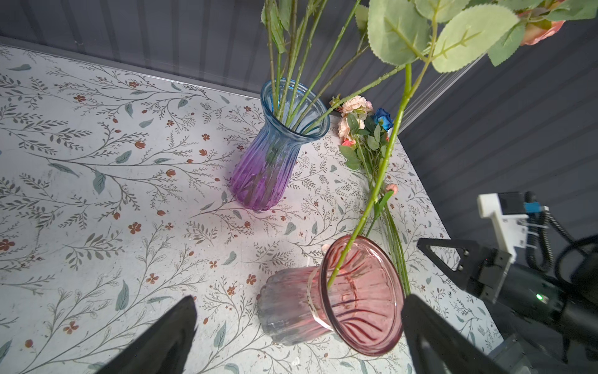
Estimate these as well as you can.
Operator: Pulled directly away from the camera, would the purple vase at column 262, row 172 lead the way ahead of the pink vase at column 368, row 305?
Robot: yes
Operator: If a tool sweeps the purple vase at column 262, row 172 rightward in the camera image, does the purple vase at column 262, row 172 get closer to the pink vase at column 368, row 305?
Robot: yes
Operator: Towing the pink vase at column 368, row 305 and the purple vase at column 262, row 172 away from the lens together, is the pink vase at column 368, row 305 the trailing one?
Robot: yes
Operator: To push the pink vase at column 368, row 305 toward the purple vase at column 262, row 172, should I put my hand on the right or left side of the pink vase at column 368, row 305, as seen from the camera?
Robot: right
